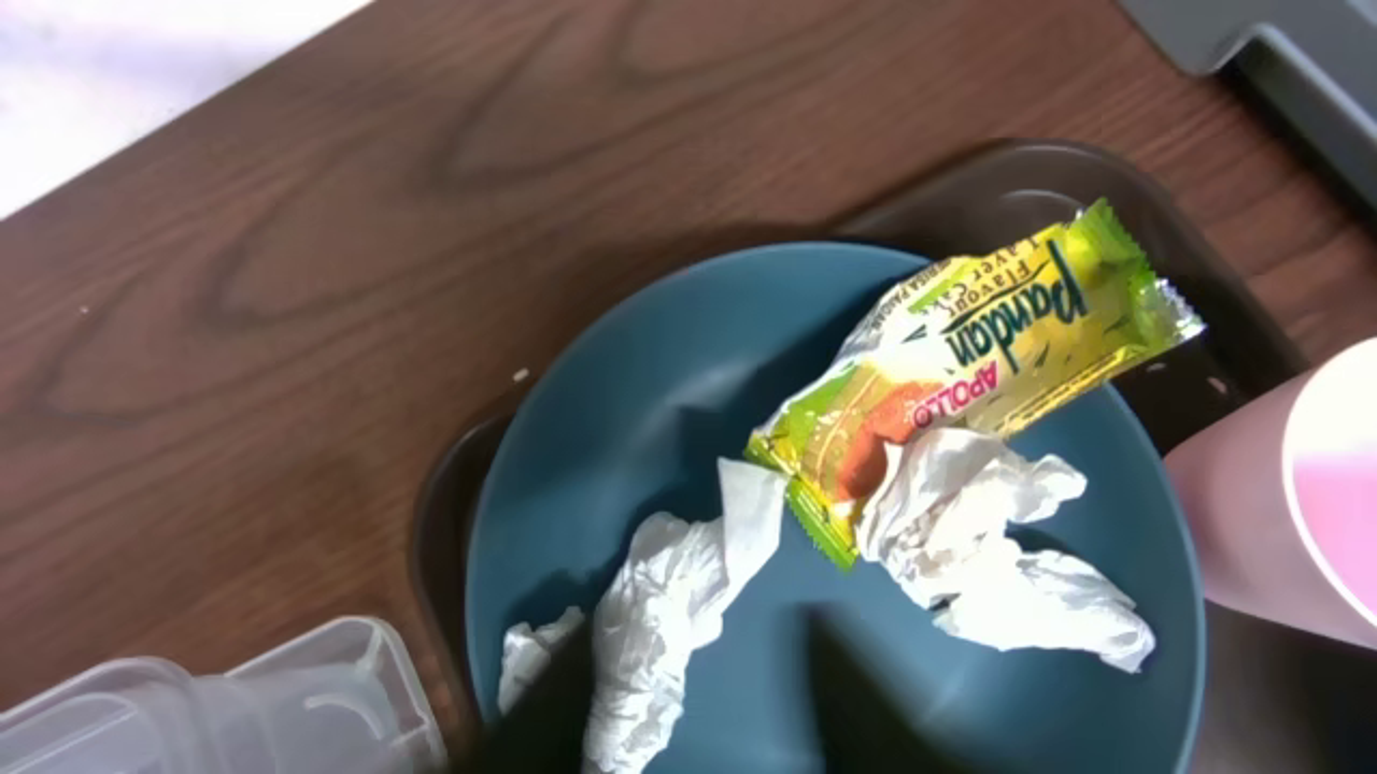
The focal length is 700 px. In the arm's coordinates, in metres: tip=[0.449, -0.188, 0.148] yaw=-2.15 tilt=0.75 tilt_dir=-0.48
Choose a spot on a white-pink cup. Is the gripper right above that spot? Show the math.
White-pink cup: at (1274, 471)
Going straight down, the gripper lands at: (727, 612)
Error right in the image ≈ 0.130 m
Error up in the image ≈ 0.034 m
Image right, in the arm's axes = (cos(yaw), sin(yaw)) = (cos(-2.15), sin(-2.15)) = (-0.547, -0.837)
Image up, in the arm's axes = (-sin(yaw), cos(yaw)) = (0.837, -0.547)
Move = error right · image right + error up · image up = 0.130 · (-0.547, -0.837) + 0.034 · (0.837, -0.547) = (-0.043, -0.127) m
Target = tip + move = (0.449, -0.188) + (-0.043, -0.127) = (0.406, -0.315) m
Distance to move = √((-0.043)² + (-0.127)²) = 0.134 m
Lined up (within 0.02 m)? 0.134 ≥ 0.02, so no
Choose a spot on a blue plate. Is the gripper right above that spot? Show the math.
Blue plate: at (648, 405)
Going straight down, the gripper lands at: (727, 612)
Error right in the image ≈ -0.027 m
Error up in the image ≈ 0.069 m
Image right, in the arm's axes = (cos(yaw), sin(yaw)) = (cos(-2.15), sin(-2.15)) = (-0.547, -0.837)
Image up, in the arm's axes = (-sin(yaw), cos(yaw)) = (0.837, -0.547)
Move = error right · image right + error up · image up = -0.027 · (-0.547, -0.837) + 0.069 · (0.837, -0.547) = (0.073, -0.015) m
Target = tip + move = (0.449, -0.188) + (0.073, -0.015) = (0.522, -0.203) m
Distance to move = √(0.073² + (-0.015)²) = 0.075 m
Lined up (within 0.02 m)? 0.075 ≥ 0.02, so no
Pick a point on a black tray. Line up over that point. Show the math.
Black tray: at (1283, 723)
Going straight down, the gripper lands at: (727, 612)
Error right in the image ≈ 0.173 m
Error up in the image ≈ -0.032 m
Image right, in the arm's axes = (cos(yaw), sin(yaw)) = (cos(-2.15), sin(-2.15)) = (-0.547, -0.837)
Image up, in the arm's axes = (-sin(yaw), cos(yaw)) = (0.837, -0.547)
Move = error right · image right + error up · image up = 0.173 · (-0.547, -0.837) + (-0.032) · (0.837, -0.547) = (-0.121, -0.127) m
Target = tip + move = (0.449, -0.188) + (-0.121, -0.127) = (0.328, -0.315) m
Distance to move = √((-0.121)² + (-0.127)²) = 0.175 m
Lined up to begin with (within 0.02 m)? 0.175 ≥ 0.02, so no
